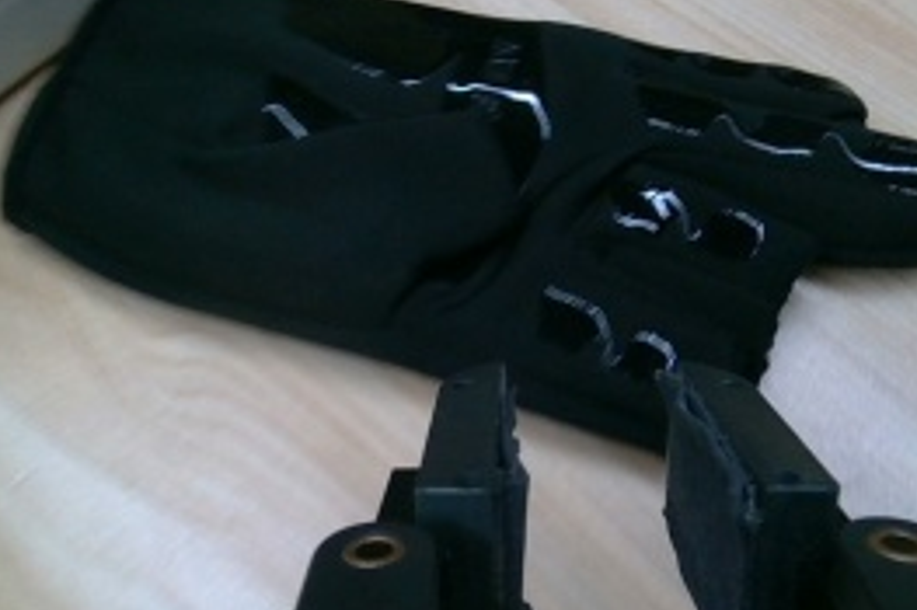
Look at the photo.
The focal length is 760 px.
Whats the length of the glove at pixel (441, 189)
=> Best guess, 18.7 centimetres.
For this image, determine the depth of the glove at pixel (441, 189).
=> Close to 17.2 centimetres.
